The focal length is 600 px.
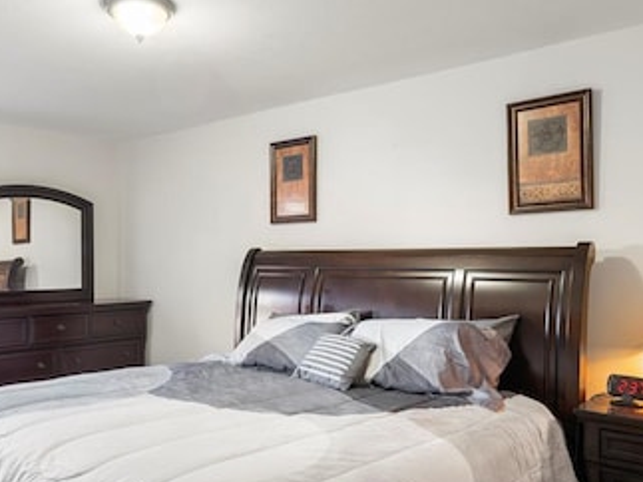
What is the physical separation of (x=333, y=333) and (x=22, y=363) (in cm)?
238

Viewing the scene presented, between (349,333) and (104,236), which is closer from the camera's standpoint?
(349,333)

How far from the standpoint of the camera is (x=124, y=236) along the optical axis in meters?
5.21

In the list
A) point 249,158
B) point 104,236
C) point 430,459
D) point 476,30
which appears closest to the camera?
point 430,459

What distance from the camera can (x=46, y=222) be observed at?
182 inches

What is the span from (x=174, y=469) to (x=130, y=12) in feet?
5.88

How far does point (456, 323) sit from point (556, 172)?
92 centimetres

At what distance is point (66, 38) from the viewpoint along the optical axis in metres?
2.79

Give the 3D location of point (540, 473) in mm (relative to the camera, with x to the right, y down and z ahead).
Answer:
(788, 854, 2313)

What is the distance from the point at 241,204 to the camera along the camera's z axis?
435 centimetres

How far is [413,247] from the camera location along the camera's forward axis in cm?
353

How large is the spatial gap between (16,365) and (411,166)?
116 inches

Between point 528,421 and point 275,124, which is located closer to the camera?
point 528,421

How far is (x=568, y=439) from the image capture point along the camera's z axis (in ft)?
9.06

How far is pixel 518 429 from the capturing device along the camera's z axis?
233 centimetres

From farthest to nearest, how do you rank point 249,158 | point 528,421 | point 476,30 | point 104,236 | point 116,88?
point 104,236 → point 249,158 → point 116,88 → point 476,30 → point 528,421

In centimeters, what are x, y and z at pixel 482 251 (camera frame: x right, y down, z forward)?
(79, 6, 316)

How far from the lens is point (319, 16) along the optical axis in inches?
106

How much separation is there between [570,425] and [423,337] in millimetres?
729

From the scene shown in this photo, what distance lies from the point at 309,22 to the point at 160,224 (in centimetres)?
262

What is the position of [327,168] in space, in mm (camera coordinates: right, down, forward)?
(19, -460, 3921)

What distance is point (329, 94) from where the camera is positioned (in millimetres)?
3907
